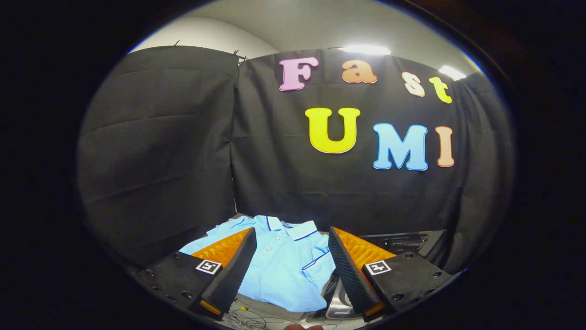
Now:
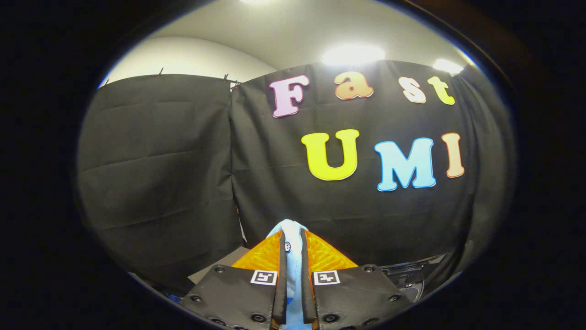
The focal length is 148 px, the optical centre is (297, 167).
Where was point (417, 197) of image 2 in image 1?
[409, 179]
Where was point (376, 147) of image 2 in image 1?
[375, 127]
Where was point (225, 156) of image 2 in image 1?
[226, 122]
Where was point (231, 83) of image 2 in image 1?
[240, 59]
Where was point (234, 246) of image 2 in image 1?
[225, 218]
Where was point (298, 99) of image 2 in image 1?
[306, 77]
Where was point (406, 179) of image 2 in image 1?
[400, 160]
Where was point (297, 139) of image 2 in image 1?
[301, 111]
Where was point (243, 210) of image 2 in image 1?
[238, 180]
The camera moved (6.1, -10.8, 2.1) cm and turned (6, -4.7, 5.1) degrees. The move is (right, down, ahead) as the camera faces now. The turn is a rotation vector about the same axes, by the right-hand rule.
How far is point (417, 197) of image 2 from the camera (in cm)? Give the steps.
Same point in image 1: (409, 179)
Lens distortion: too large to triangulate
Estimated depth: about 59.5 cm
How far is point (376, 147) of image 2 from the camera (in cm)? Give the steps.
Same point in image 1: (375, 127)
Lens distortion: too large to triangulate
Estimated depth: about 69.8 cm
